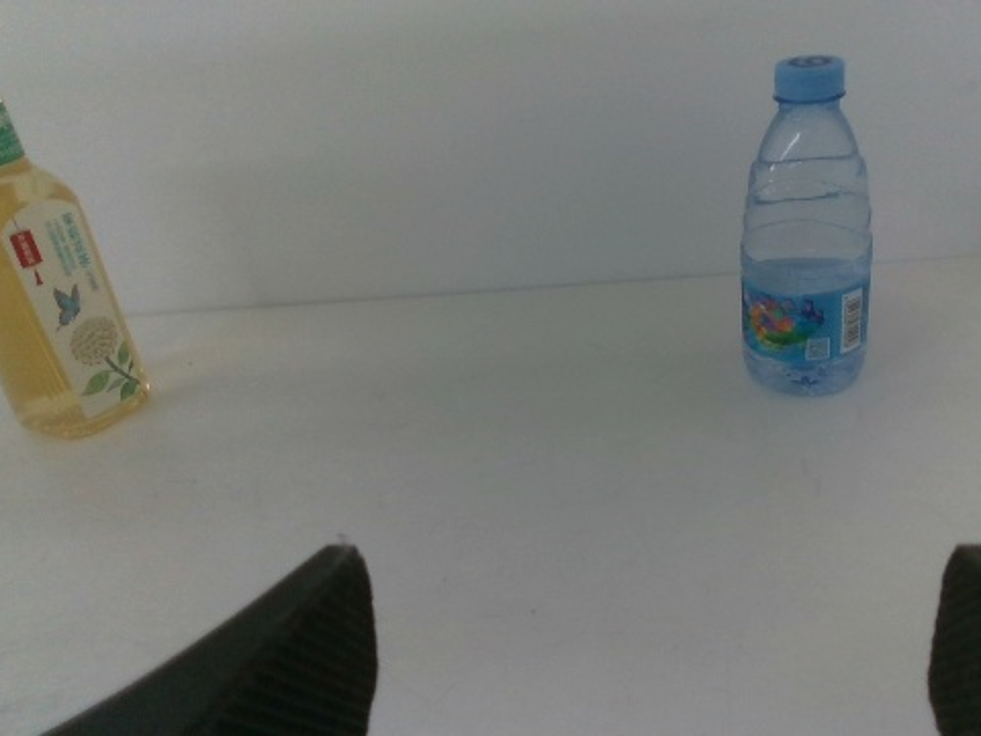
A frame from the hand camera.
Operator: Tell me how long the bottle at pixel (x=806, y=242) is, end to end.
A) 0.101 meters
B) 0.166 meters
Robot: B
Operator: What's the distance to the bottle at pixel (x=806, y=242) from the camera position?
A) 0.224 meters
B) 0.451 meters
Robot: B
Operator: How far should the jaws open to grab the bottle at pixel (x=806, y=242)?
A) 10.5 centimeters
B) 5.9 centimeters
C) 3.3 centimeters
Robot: B
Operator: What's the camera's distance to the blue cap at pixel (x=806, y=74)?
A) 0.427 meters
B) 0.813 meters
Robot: A
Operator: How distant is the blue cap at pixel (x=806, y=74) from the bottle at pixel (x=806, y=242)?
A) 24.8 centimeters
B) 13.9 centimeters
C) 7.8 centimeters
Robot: C
